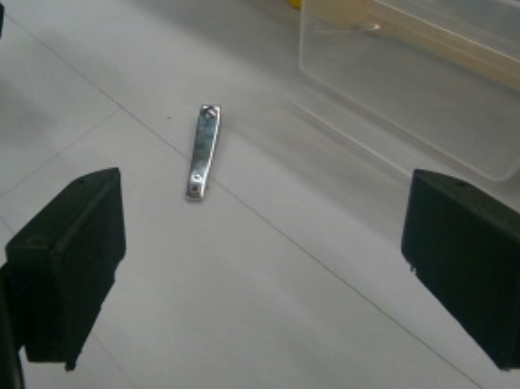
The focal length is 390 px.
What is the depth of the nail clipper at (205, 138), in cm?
22.3
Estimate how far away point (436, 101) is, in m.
0.176
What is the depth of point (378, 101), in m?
0.188
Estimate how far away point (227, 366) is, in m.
0.162
